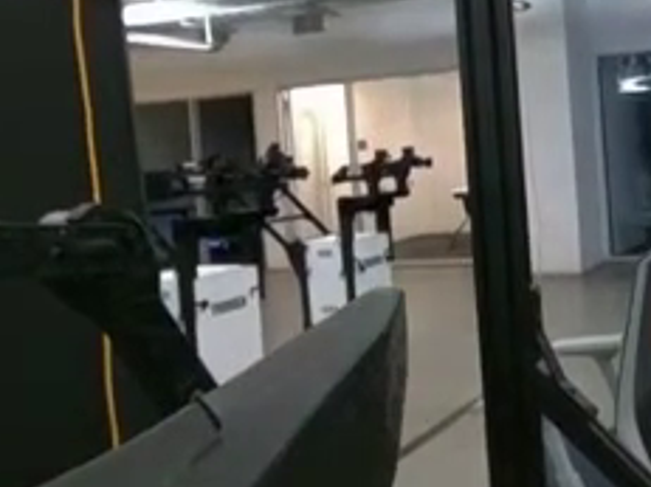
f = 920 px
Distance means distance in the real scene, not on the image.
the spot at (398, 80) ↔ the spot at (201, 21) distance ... 1.2 meters
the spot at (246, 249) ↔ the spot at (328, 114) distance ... 1.3 meters
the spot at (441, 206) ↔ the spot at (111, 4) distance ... 2.5 meters
